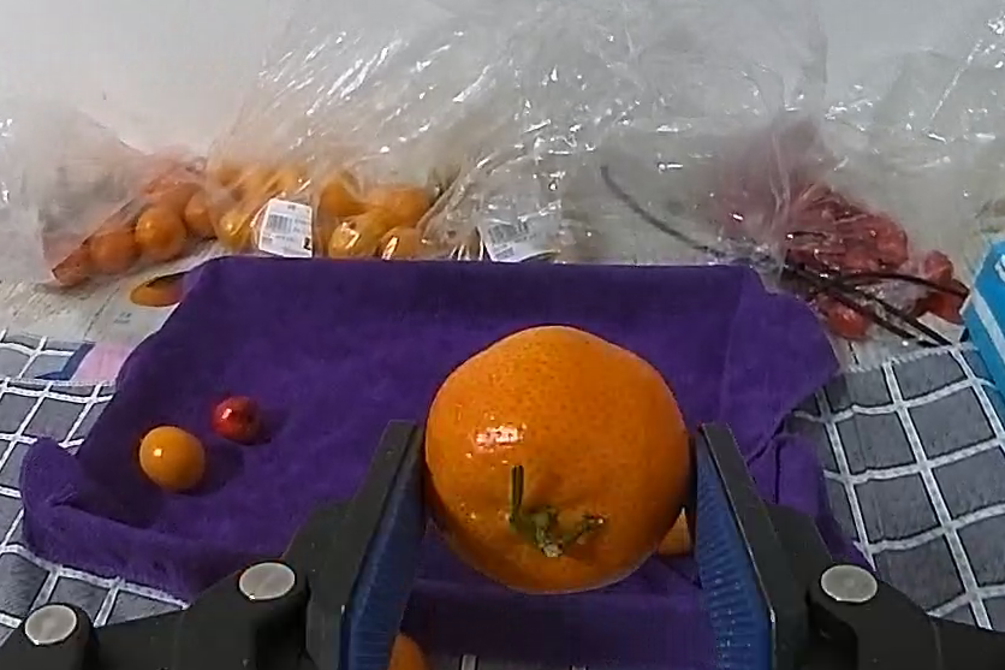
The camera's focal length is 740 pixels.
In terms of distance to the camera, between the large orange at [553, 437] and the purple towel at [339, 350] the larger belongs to the purple towel.
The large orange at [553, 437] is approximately 3.9 cm in width.
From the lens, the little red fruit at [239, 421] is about 33.9 cm away.
